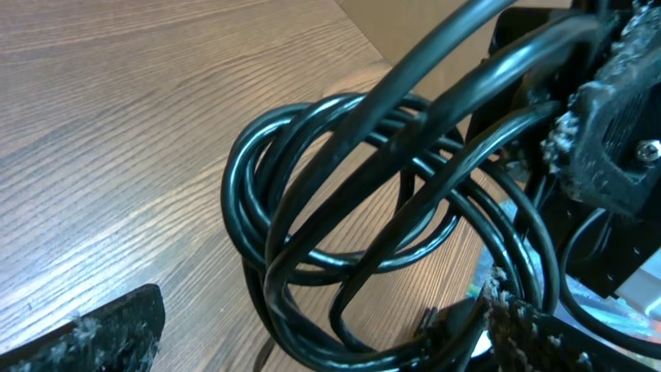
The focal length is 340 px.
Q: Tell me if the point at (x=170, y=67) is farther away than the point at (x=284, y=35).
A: Nope
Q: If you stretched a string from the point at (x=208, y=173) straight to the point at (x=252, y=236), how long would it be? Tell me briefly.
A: Somewhere around 33.5 cm.
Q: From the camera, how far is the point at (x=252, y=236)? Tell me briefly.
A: Depth: 11.1 cm.
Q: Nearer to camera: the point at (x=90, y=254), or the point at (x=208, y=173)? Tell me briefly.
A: The point at (x=90, y=254) is nearer the lens.
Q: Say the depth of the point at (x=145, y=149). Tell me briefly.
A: 39.0 cm, roughly.
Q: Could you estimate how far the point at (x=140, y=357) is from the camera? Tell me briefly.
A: Its depth is about 8.5 cm.
